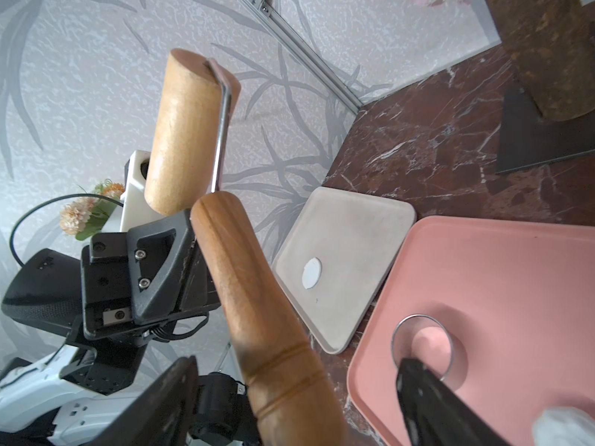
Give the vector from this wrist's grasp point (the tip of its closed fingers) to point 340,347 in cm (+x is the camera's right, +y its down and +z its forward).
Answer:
(6.7, 13.0, 29.6)

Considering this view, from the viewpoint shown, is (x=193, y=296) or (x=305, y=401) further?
(x=193, y=296)

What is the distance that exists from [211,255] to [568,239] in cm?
32.8

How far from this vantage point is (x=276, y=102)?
0.724 meters

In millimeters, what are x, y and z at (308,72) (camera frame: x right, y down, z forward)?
(33, -417, 750)

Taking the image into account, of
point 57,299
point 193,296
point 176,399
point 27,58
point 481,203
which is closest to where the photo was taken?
point 176,399

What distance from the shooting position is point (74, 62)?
0.536 m

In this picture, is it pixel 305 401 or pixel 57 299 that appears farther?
pixel 57 299

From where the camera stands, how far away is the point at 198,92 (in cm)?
13.8

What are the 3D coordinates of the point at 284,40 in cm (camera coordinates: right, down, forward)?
(-3.7, -47.1, 69.6)

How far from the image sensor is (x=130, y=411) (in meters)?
0.066

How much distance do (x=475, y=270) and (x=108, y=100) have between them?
76.0cm

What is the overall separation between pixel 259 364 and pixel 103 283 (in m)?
0.158

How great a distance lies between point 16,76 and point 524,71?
0.848 meters

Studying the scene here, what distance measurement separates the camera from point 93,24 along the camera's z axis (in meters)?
0.544

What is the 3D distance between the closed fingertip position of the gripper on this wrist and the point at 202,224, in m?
0.072

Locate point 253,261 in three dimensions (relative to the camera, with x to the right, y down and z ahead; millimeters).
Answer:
(-19, 15, 106)

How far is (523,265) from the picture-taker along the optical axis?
10.37 inches

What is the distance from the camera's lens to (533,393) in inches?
8.51

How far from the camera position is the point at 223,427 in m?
0.372

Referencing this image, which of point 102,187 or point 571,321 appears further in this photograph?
point 102,187

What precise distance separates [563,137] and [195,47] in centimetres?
72.7

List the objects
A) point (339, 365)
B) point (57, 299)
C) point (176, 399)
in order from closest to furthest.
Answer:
point (176, 399) → point (57, 299) → point (339, 365)

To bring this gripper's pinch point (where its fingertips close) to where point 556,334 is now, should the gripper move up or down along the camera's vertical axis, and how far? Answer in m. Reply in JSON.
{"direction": "down", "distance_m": 0.040}

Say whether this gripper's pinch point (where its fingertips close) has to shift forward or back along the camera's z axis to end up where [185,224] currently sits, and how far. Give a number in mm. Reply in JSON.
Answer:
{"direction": "forward", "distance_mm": 58}

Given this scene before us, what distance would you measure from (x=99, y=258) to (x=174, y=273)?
6.4 centimetres

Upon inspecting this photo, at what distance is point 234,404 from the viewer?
402mm
